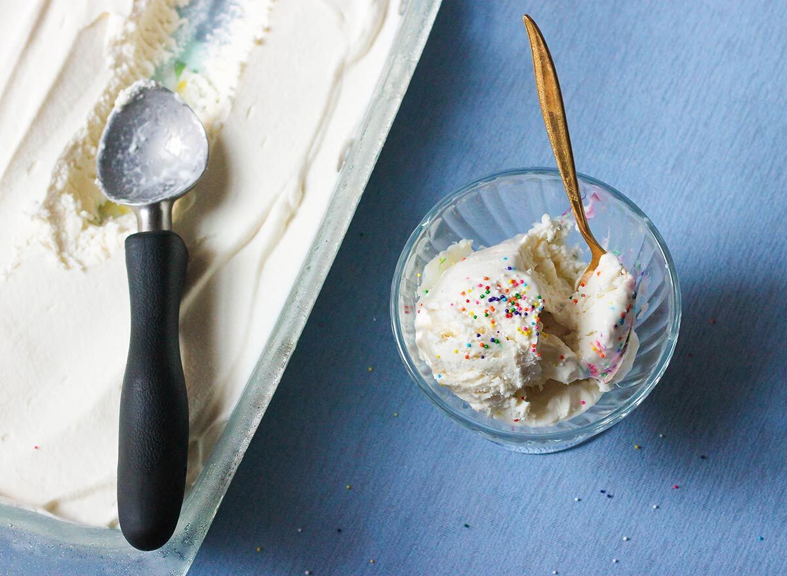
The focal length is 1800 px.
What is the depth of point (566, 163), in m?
0.68
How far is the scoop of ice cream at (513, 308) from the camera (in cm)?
67.1
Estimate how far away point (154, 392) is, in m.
0.69
